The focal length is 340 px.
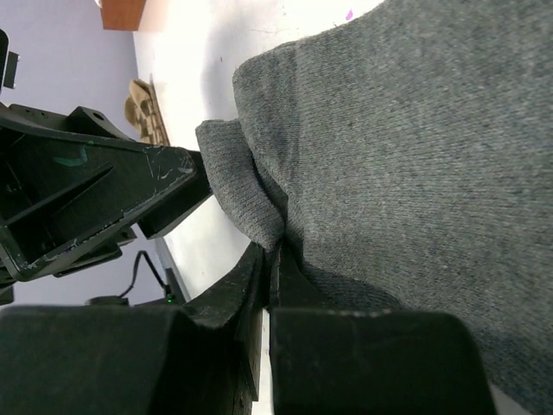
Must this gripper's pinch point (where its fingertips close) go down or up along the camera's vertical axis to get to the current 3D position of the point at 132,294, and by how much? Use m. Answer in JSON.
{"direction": "down", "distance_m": 0.177}

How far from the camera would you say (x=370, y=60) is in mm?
87

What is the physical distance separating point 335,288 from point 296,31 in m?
0.093

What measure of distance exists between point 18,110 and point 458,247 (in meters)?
0.233

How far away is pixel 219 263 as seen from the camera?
288 mm

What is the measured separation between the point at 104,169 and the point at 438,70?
13.6 cm

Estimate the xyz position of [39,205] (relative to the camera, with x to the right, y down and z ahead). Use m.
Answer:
(-0.105, 0.000, 0.145)

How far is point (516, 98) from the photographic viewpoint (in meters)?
0.059

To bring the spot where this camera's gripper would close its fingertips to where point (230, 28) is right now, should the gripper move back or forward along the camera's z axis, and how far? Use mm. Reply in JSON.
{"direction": "forward", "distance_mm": 33}

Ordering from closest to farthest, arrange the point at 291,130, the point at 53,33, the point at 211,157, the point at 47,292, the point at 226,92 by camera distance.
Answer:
1. the point at 291,130
2. the point at 211,157
3. the point at 226,92
4. the point at 53,33
5. the point at 47,292

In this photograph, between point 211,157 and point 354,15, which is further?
point 211,157

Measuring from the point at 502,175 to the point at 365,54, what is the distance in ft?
0.152

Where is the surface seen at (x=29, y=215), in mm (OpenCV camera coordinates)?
(-110, 4, 146)

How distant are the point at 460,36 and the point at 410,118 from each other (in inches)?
0.75

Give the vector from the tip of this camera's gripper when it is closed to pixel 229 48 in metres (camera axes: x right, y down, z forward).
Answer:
(-0.025, -0.106, 0.039)

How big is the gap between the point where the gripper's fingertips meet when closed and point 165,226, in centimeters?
9.5

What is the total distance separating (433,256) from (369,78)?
48mm

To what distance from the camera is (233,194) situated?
13.9 centimetres

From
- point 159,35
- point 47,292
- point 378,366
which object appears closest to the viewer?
point 378,366

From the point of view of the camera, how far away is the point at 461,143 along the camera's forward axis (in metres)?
0.069

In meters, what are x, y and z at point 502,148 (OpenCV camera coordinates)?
(0.041, -0.011, 0.062)

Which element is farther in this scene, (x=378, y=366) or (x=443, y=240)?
(x=443, y=240)

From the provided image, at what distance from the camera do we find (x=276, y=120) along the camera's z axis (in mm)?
121

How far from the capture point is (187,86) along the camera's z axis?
0.289m

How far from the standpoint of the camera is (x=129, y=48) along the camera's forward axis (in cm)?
63.4

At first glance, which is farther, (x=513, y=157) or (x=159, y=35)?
(x=159, y=35)

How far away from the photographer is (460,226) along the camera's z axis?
0.072 m
